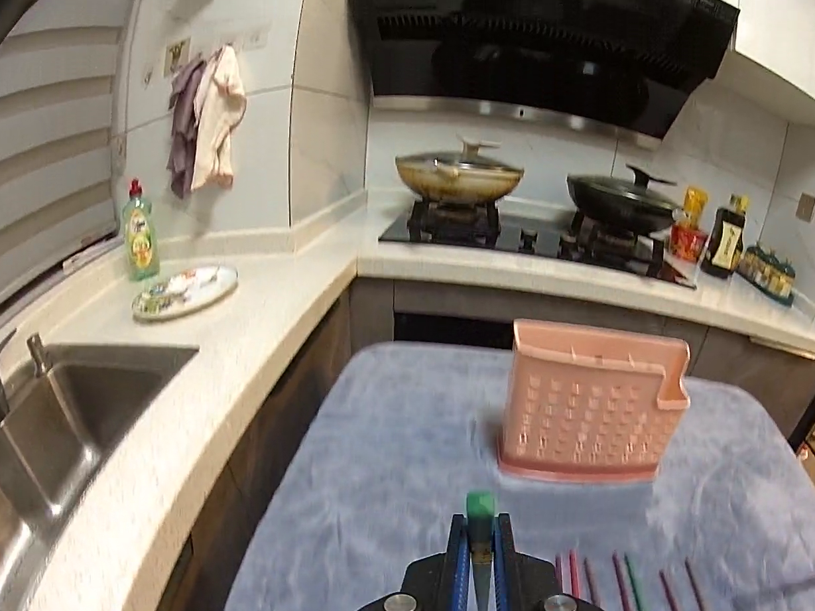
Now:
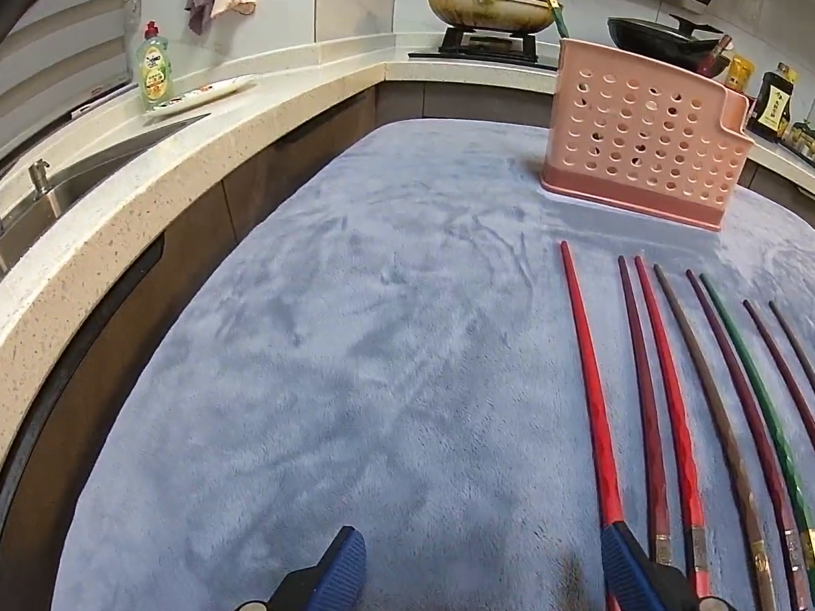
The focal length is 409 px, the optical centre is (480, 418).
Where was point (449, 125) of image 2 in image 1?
[417, 359]
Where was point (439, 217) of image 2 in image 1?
[414, 529]
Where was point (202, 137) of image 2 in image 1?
[202, 421]
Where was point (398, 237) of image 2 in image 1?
[384, 556]
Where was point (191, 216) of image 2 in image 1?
[205, 498]
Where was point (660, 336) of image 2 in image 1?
out of view
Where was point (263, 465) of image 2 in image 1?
out of view
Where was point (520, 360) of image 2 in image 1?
out of view
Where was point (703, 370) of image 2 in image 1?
out of view
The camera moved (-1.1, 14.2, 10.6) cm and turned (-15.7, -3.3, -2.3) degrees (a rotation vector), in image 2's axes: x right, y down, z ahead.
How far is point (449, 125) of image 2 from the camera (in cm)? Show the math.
Match in image 1: (417, 359)
Lens distortion: too large to triangulate
Depth by eye ≈ 43.5 cm
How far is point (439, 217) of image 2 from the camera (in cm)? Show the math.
Match in image 1: (414, 529)
Lens distortion: too large to triangulate
Depth by eye ≈ 26.9 cm
